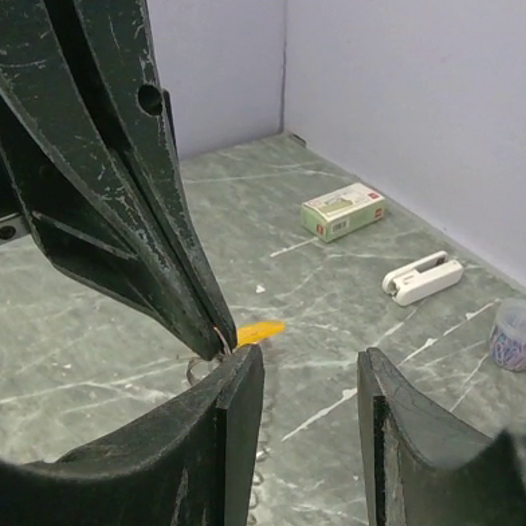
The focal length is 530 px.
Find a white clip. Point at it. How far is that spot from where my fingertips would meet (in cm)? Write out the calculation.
Where the fingertips would meet: pixel (319, 351), depth ≈ 14.9 cm
White clip: pixel (417, 281), depth ≈ 62.7 cm
Ahead = object depth − fingertip depth = 62.7 − 14.9 = 47.8 cm
Right of the fingertips ≈ 10.6 cm
Down from the fingertips ≈ -2.9 cm
Total distance = √(ahead² + right² + down²) = √(47.8² + 10.6² + (-2.9)²) = 49.0 cm
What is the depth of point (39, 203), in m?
0.18
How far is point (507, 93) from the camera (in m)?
0.62
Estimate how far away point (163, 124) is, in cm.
16.5
